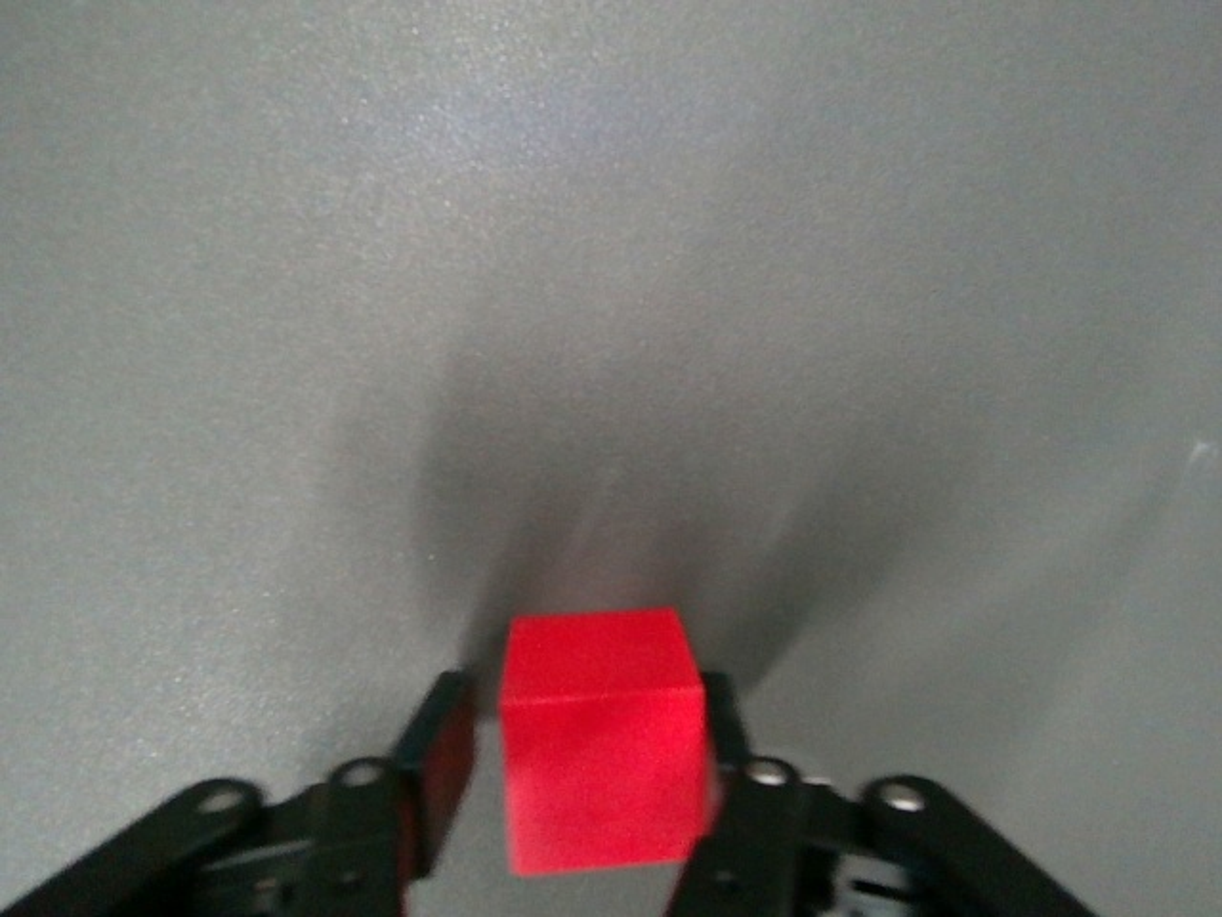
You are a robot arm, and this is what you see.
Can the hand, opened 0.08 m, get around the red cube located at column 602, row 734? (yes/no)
Yes
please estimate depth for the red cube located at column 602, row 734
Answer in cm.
The red cube located at column 602, row 734 sits about 12.4 cm away.
